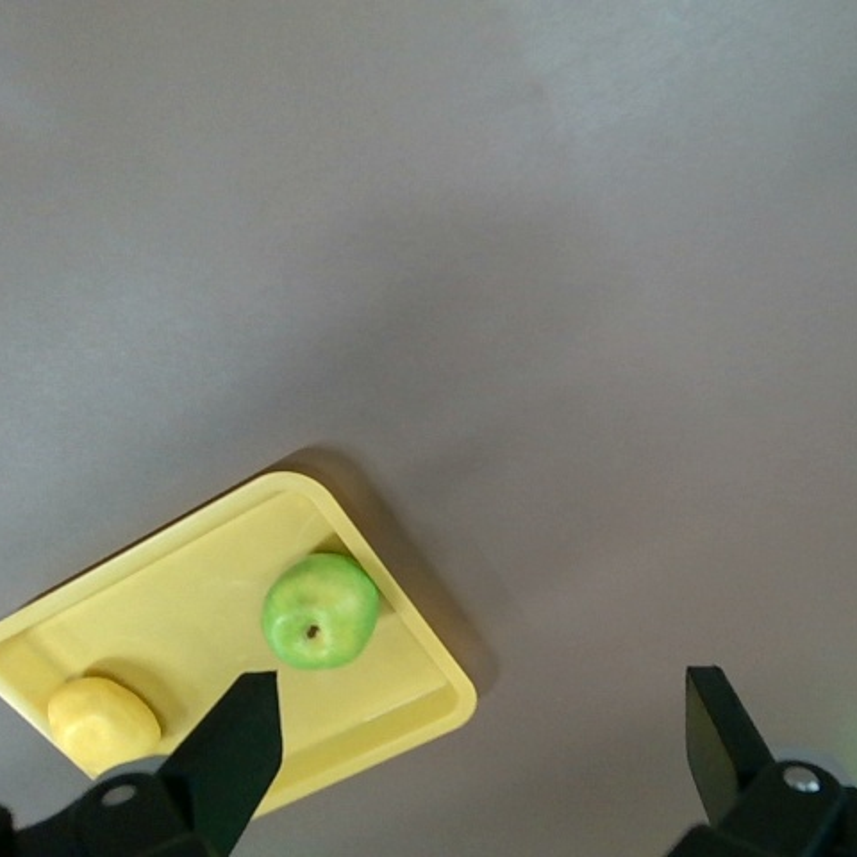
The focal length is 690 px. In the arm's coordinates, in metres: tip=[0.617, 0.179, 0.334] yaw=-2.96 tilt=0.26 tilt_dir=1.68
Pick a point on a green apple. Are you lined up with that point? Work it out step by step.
Green apple: pixel (320, 607)
Going straight down, the gripper lands at: (516, 339)
Offset right in the image ≈ -0.137 m
Offset up in the image ≈ -0.172 m
Image right, in the arm's axes = (cos(yaw), sin(yaw)) = (cos(-2.96), sin(-2.96)) = (-0.984, -0.181)
Image up, in the arm's axes = (-sin(yaw), cos(yaw)) = (0.181, -0.984)
Move = offset right × image right + offset up × image up = -0.137 × (-0.984, -0.181) + (-0.172) × (0.181, -0.984) = (0.104, 0.194) m
Goal = tip + move = (0.617, 0.179) + (0.104, 0.194) = (0.721, 0.373) m
Distance to move = √(0.104² + 0.194²) = 0.220 m
Lined up (within 0.02 m)? 0.220 ≥ 0.02, so no
